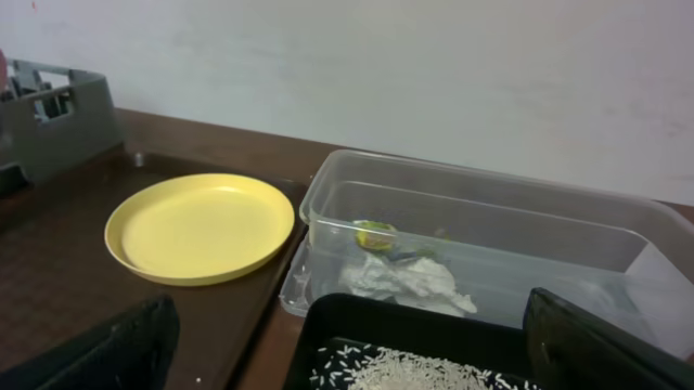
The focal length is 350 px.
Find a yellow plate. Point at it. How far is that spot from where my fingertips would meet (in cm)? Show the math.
Where the fingertips would meet: pixel (343, 322), depth ≈ 9.5 cm
Yellow plate: pixel (198, 229), depth ≈ 37.9 cm
Forward = object depth − fingertip depth = 37.9 − 9.5 = 28.4 cm
Right of the fingertips ≈ -15.6 cm
Down from the fingertips ≈ 0.4 cm
Total distance = √(forward² + right² + down²) = √(28.4² + (-15.6)² + 0.4²) = 32.4 cm
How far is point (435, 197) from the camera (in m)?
0.357
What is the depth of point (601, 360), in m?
0.064
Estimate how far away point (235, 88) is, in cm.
61.2
